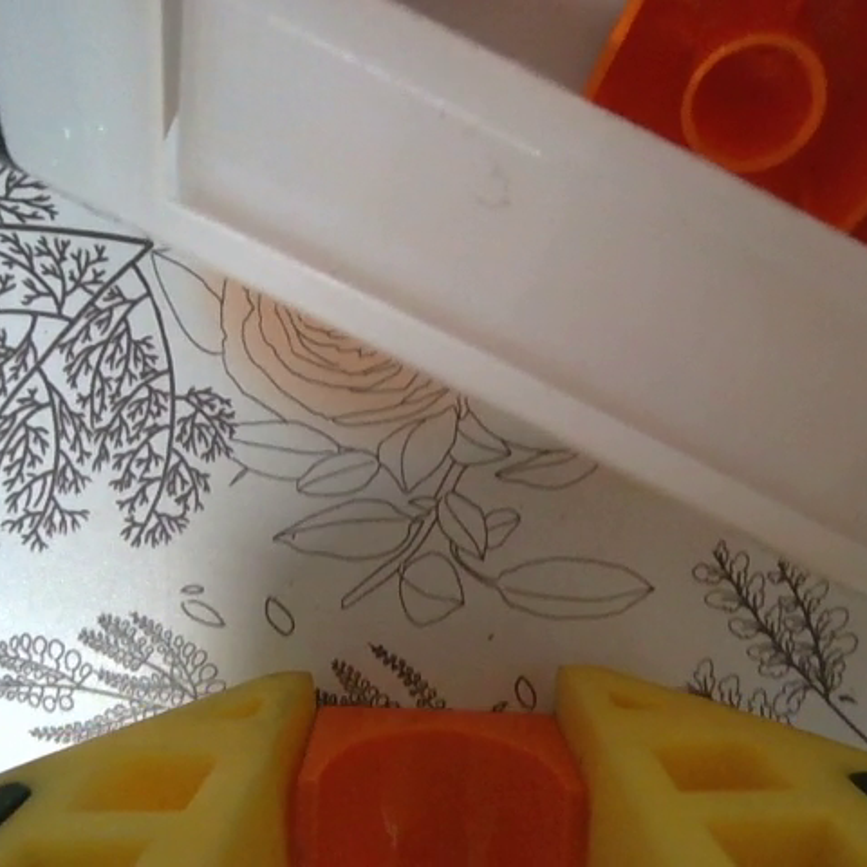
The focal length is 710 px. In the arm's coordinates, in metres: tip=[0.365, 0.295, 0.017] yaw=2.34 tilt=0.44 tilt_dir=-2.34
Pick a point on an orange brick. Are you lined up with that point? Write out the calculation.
Orange brick: pixel (436, 808)
Where the gripper would land: (435, 701)
Error right in the image ≈ 0.000 m
Error up in the image ≈ -0.007 m
Image right, in the arm's axes = (cos(yaw), sin(yaw)) = (cos(2.34), sin(2.34)) = (-0.696, 0.718)
Image up, in the arm's axes = (-sin(yaw), cos(yaw)) = (-0.718, -0.696)
Move = error right × image right + error up × image up = 0.000 × (-0.696, 0.718) + (-0.007) × (-0.718, -0.696) = (0.005, 0.005) m
Goal = tip + move = (0.365, 0.295) + (0.005, 0.005) = (0.370, 0.300) m
Length of the move = √(0.005² + 0.005²) = 0.007 m
Lined up (within 0.02 m)? 0.007 < 0.02, so yes
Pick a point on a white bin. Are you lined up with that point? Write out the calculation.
White bin: pixel (566, 253)
Where the gripper would land: (435, 701)
Error right in the image ≈ 0.010 m
Error up in the image ≈ 0.048 m
Image right, in the arm's axes = (cos(yaw), sin(yaw)) = (cos(2.34), sin(2.34)) = (-0.696, 0.718)
Image up, in the arm's axes = (-sin(yaw), cos(yaw)) = (-0.718, -0.696)
Move = error right × image right + error up × image up = 0.010 × (-0.696, 0.718) + 0.048 × (-0.718, -0.696) = (-0.041, -0.026) m
Goal = tip + move = (0.365, 0.295) + (-0.041, -0.026) = (0.324, 0.269) m
Length of the move = √((-0.041)² + (-0.026)²) = 0.049 m
Lined up (within 0.02 m)? 0.049 ≥ 0.02, so no
